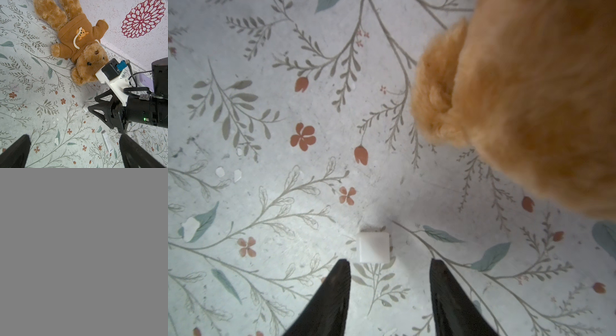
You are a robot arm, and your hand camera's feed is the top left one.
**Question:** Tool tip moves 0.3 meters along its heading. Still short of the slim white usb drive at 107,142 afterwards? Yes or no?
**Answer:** No.

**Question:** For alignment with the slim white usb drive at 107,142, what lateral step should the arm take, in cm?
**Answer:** 9.5 to the right

